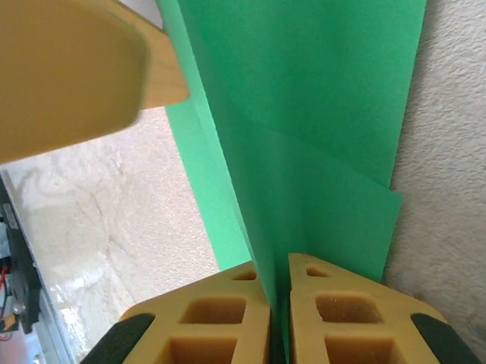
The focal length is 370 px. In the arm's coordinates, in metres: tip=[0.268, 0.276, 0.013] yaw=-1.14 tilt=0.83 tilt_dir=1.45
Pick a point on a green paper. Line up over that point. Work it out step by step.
Green paper: at (294, 15)
Where the gripper would land: (296, 266)
Gap right in the picture ~ 0.006 m
Gap up in the picture ~ 0.062 m
Picture right, in the arm's axes = (cos(yaw), sin(yaw)) = (cos(-1.14), sin(-1.14)) = (0.418, -0.909)
Picture up, in the arm's axes = (-sin(yaw), cos(yaw)) = (0.909, 0.418)
Move = gap right * picture right + gap up * picture up = 0.006 * (0.418, -0.909) + 0.062 * (0.909, 0.418) = (0.059, 0.020) m
New position = tip + move = (0.268, 0.276) + (0.059, 0.020) = (0.327, 0.296) m
Distance to move = sqrt(0.059**2 + 0.020**2) = 0.062 m
Lined up already (within 0.02 m)? 0.062 >= 0.02, so no
